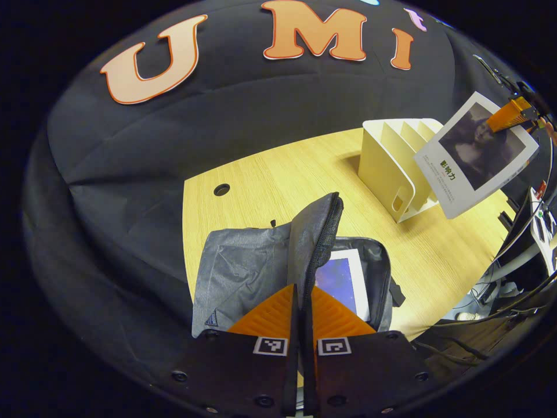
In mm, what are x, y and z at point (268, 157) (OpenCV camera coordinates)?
(-41, -223, 677)

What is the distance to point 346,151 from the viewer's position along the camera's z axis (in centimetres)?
64.8

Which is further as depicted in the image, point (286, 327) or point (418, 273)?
point (418, 273)

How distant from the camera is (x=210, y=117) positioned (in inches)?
19.51

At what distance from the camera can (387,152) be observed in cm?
36.1

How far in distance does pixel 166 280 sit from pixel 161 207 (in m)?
0.416

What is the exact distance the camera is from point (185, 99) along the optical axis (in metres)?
0.405

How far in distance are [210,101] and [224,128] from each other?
0.408ft

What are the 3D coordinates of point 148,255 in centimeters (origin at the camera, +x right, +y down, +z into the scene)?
(-59.0, 22.8, 66.1)

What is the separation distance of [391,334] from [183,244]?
529 mm

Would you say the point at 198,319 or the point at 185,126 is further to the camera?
the point at 185,126

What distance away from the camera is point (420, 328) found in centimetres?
23.5

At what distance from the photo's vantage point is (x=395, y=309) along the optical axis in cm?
28.5

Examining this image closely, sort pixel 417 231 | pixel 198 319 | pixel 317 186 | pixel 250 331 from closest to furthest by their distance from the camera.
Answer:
pixel 250 331 < pixel 198 319 < pixel 417 231 < pixel 317 186

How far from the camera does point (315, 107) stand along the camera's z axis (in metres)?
0.589

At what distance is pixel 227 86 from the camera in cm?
42.0

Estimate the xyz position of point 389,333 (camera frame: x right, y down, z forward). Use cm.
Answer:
(4.9, 6.6, 5.5)

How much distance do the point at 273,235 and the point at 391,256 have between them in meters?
0.284

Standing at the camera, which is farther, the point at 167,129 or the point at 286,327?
the point at 167,129

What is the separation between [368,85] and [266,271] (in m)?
0.837

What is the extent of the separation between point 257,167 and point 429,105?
0.877 metres

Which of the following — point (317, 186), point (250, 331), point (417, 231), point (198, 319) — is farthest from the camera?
point (317, 186)

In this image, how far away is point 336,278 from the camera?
33.0 cm
